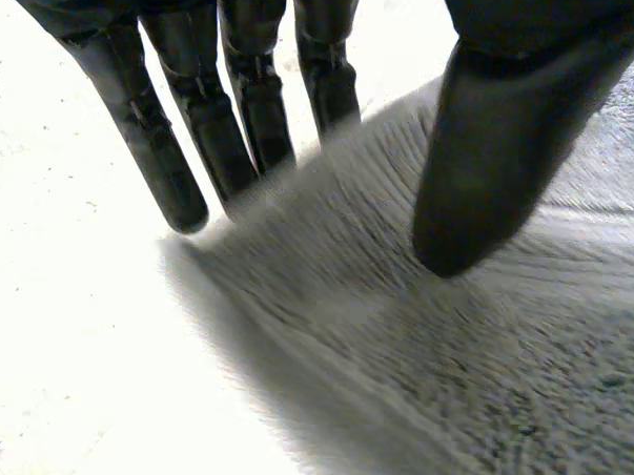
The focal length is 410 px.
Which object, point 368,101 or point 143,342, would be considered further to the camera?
point 368,101

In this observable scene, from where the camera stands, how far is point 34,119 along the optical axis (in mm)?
420

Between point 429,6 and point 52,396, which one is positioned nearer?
point 52,396

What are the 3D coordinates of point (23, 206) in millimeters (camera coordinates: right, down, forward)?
(-297, -31, 415)

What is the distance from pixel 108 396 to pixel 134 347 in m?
0.057

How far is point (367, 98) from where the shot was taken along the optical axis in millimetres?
595

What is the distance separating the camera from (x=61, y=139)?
0.430 metres

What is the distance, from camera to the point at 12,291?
40.9cm

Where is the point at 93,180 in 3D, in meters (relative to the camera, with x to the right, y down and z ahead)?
(-0.241, -0.062, 0.442)

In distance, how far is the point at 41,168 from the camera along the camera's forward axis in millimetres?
422

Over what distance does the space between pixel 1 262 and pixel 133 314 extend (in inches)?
5.30

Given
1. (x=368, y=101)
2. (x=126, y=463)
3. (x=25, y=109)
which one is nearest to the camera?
(x=126, y=463)

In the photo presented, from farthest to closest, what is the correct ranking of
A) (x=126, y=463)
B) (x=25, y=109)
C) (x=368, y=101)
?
(x=368, y=101)
(x=25, y=109)
(x=126, y=463)

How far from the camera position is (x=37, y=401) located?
41.7 centimetres

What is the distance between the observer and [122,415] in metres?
0.442

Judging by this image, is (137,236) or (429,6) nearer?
(137,236)

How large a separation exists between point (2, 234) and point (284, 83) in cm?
36.1

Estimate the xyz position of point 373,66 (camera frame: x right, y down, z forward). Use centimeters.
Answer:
(8.2, -24.8, 59.9)

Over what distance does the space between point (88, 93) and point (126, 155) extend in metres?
0.074

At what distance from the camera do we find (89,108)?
17.40 inches

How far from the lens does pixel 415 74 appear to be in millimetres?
541

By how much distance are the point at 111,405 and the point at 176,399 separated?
0.128 meters

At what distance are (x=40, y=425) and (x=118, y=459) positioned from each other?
0.115 meters
